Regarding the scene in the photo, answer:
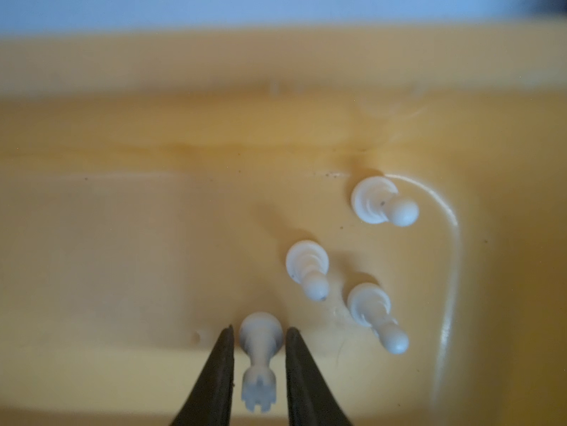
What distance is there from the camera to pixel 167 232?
0.291ft

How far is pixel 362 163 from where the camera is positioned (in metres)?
0.087

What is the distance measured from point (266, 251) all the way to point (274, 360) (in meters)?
0.046

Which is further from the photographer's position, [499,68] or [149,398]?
[149,398]

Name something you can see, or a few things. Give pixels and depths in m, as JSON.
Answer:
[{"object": "notched crown", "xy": [259, 359], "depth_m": 0.088}]

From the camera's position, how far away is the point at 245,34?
7.9 cm

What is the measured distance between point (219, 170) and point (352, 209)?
50 mm

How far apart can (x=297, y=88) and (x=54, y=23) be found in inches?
3.42

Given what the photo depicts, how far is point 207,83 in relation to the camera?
0.267ft

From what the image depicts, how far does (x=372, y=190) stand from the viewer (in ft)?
0.274

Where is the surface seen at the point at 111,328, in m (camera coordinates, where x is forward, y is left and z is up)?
(0.097, 0.074, -0.046)

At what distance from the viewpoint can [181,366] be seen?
0.103 metres

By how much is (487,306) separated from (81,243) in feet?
0.501

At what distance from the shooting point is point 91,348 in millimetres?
99

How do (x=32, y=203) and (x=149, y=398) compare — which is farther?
(x=149, y=398)

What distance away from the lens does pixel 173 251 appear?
9.1 centimetres

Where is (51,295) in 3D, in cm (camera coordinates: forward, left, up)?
(9.2, 9.8, -3.2)
